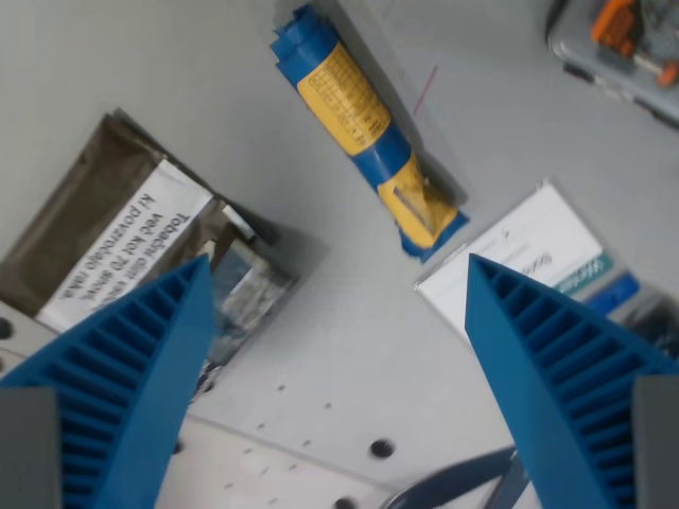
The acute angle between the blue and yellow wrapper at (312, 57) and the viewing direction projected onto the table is 38 degrees.
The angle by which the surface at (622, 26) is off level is 4 degrees.
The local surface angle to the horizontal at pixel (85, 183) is 2 degrees.
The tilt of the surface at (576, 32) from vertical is 78 degrees.
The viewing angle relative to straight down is 24 degrees.
